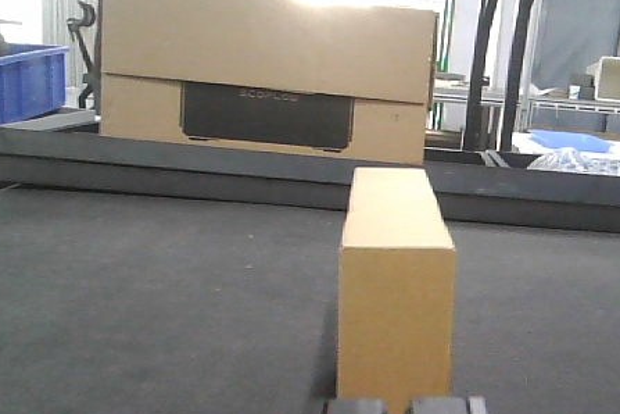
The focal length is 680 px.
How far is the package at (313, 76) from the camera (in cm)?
97.8
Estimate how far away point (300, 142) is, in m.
1.017
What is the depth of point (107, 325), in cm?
57.0
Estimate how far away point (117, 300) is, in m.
0.623
